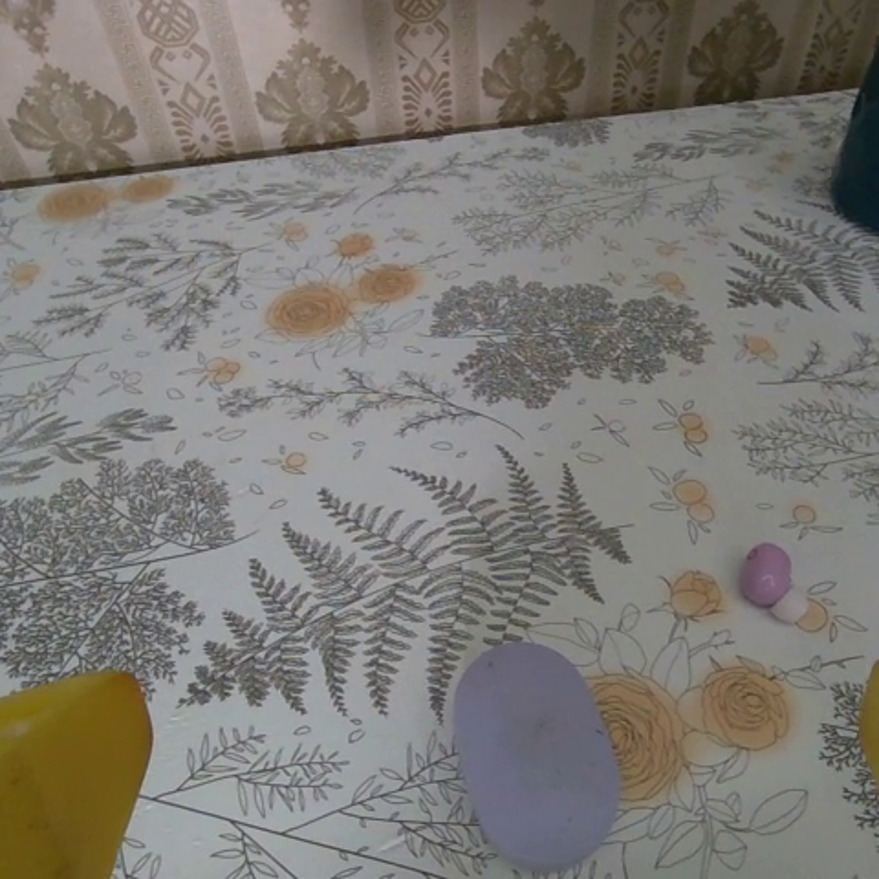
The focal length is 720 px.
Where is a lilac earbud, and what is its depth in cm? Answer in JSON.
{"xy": [766, 577], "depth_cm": 24.1}
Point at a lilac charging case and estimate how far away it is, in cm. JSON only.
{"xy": [539, 764], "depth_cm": 18.9}
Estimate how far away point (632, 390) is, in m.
0.313
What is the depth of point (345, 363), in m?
0.325
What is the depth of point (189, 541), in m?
0.264
